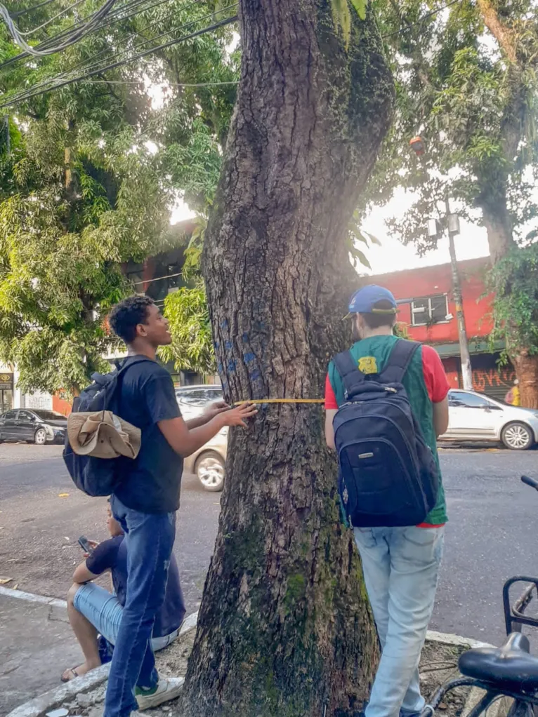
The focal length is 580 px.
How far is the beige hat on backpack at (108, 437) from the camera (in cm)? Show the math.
Endpoints: (66, 433), (141, 433)
Physical span: about 32.8 cm
Apparent span = 141 - 66 = 75 px
Depth = focal length * physical span / apparent span = 580 * 32.8 / 75 = 253.7 cm
